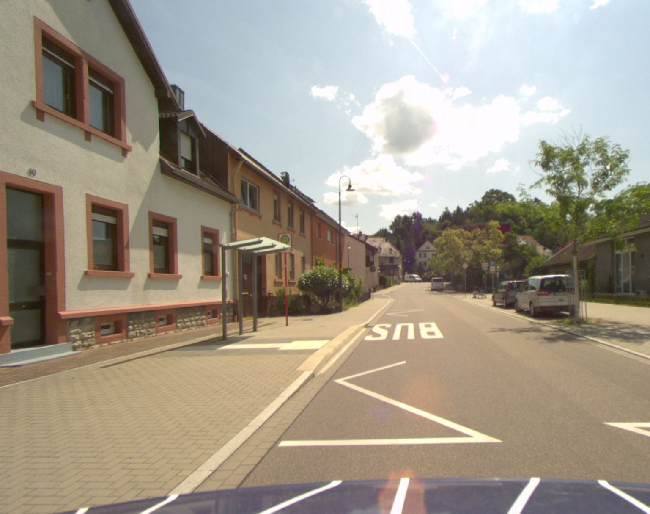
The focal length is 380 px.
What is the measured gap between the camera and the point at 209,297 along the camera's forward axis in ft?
48.9

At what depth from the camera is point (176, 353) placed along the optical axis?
393 inches

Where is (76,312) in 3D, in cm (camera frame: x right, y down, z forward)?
(-525, 127, 977)

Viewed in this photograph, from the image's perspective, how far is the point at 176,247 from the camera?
13.9 metres

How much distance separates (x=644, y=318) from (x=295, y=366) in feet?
50.6

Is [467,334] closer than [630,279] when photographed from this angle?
Yes

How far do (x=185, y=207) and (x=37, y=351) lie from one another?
611 centimetres

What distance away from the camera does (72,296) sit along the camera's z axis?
9697 mm

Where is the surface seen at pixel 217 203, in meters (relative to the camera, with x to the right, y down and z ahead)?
(-3.77, -1.95, 15.92)

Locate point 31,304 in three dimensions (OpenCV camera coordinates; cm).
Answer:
(-578, 103, 930)

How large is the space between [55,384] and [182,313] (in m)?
6.05

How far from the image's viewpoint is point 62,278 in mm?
9544

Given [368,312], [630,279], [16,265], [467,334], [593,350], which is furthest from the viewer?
[630,279]

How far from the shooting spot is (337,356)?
866 centimetres

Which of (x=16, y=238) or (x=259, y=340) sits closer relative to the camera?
(x=16, y=238)

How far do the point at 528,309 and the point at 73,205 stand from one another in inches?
593

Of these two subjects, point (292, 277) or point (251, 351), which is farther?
point (292, 277)

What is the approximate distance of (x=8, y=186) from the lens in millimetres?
8690

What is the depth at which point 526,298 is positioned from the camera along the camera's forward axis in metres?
15.2

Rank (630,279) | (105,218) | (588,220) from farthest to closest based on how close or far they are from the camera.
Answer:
1. (630,279)
2. (588,220)
3. (105,218)

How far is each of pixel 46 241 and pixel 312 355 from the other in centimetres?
590

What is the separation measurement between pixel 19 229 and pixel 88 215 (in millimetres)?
1299

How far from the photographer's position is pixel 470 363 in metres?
7.56
